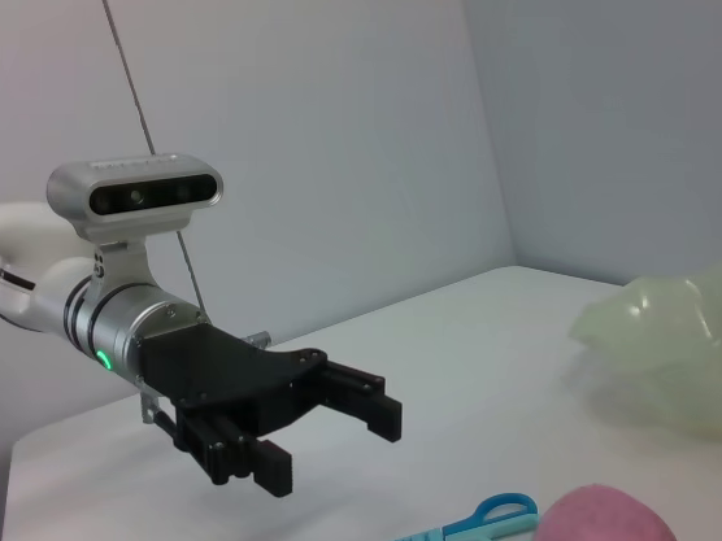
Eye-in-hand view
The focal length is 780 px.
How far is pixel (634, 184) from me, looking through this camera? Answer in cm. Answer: 74.4 centimetres
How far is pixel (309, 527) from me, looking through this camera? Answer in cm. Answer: 48.8 centimetres
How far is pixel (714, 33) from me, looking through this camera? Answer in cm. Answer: 59.5 centimetres
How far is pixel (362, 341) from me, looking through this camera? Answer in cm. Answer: 83.0 centimetres
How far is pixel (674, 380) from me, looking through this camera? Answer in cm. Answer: 45.2 centimetres
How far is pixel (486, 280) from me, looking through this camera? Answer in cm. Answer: 94.8 centimetres
